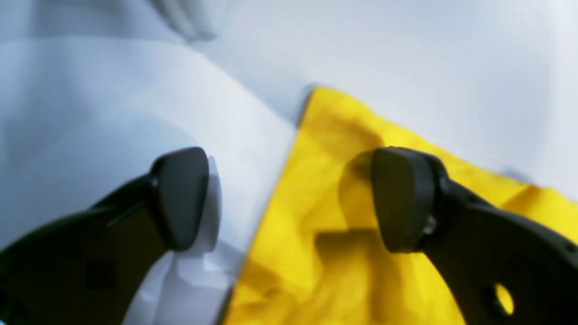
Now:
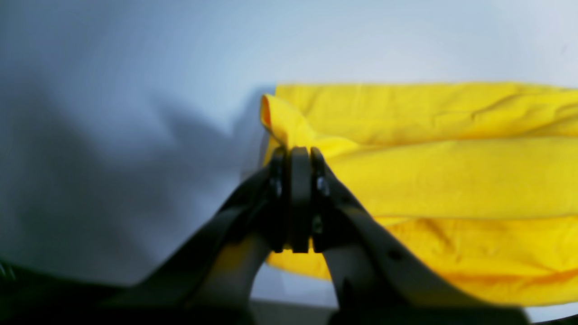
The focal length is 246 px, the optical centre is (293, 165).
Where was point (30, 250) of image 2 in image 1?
out of view
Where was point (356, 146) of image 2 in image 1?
out of view
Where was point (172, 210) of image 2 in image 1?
out of view
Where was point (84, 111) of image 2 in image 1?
out of view
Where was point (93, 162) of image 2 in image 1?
out of view
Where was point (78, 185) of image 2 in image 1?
out of view
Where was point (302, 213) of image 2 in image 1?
moved
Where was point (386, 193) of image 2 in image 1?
out of view
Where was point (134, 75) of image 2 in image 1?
out of view
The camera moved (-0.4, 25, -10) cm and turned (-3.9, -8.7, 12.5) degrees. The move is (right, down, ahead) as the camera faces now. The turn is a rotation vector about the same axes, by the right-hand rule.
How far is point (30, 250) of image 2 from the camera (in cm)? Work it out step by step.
Same point in image 1: out of view, so can't triangulate
Depth by eye ≈ 27.4 cm
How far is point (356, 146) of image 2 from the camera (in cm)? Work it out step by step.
Same point in image 1: out of view, so can't triangulate
Depth by eye ≈ 18.3 cm
